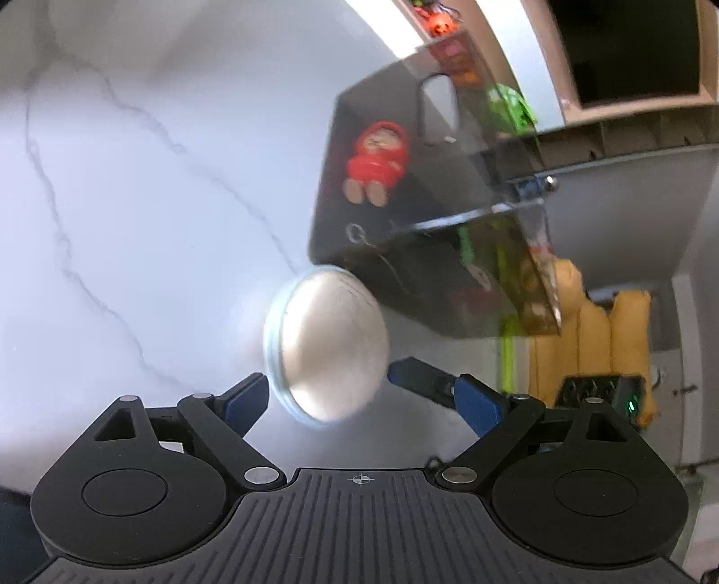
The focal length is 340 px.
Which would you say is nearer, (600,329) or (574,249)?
(600,329)

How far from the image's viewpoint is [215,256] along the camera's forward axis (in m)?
0.180

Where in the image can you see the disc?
(328, 346)

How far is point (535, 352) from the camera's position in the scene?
0.890m

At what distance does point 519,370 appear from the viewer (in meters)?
0.632

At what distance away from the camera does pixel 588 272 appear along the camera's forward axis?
327.0 centimetres

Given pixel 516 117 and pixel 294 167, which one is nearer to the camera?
pixel 294 167

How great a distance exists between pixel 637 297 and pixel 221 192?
69.12 inches

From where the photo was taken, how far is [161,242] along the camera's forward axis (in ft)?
0.504

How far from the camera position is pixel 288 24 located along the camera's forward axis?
0.244m

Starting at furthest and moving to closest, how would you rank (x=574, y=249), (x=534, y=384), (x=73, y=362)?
(x=574, y=249) → (x=534, y=384) → (x=73, y=362)

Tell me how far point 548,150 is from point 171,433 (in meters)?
2.464

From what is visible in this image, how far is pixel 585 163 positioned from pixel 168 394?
2.425 metres

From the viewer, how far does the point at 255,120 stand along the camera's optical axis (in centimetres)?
20.9

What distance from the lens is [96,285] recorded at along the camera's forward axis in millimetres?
123

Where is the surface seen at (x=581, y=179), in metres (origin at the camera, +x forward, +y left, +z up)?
(2.077, -1.747, 0.913)

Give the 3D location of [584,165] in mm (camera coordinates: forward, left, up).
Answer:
(1724, -1504, 873)

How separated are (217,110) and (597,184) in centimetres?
286.7
